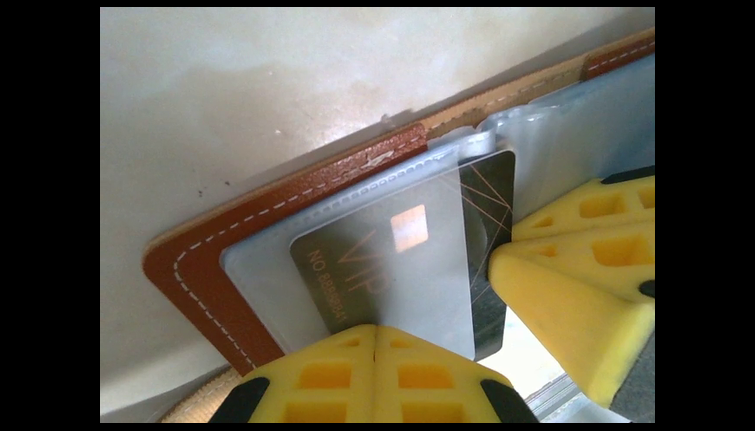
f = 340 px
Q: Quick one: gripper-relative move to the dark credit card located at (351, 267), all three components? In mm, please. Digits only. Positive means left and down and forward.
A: (5, -30, -8)
